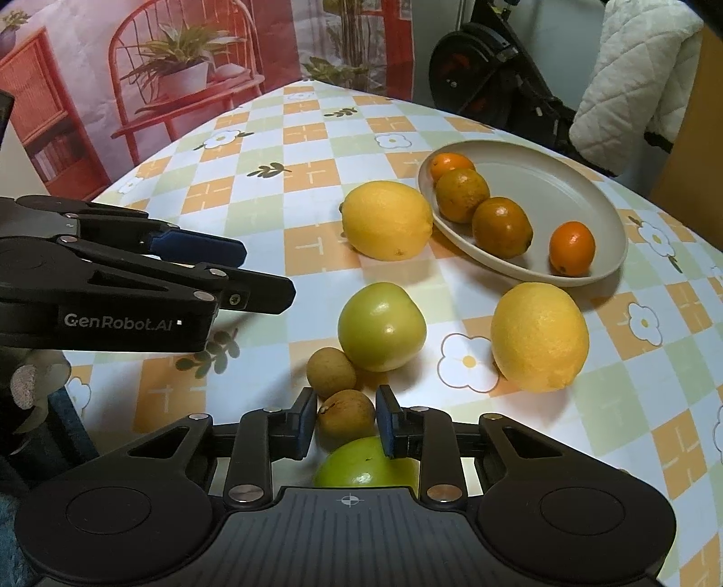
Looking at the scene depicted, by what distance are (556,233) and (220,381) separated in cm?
25.5

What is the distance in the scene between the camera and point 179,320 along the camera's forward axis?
96mm

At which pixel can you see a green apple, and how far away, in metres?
(382,332), 0.165 metres

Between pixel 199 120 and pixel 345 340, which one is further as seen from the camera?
pixel 199 120

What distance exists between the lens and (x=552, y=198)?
26.8cm

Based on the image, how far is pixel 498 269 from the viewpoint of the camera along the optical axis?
0.21 meters

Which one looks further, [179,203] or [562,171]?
[179,203]

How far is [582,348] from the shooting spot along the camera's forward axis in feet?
0.46

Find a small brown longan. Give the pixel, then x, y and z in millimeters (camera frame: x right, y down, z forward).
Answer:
(345, 413), at (-1, 41, 138)

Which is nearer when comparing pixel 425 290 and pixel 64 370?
pixel 64 370

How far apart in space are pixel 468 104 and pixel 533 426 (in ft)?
4.22

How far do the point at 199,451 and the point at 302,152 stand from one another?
1.162 feet

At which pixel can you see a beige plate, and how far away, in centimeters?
(561,180), 27.5 centimeters

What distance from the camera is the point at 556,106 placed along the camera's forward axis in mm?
607

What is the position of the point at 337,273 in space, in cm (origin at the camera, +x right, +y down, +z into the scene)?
(-0.7, -3.0, 24.1)

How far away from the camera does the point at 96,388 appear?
19.9 centimetres

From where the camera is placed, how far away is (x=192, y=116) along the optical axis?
2.528 ft

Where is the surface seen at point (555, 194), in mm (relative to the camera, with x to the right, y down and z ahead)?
(205, -119, 270)

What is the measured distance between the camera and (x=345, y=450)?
0.13m

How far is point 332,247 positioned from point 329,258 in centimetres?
1.3
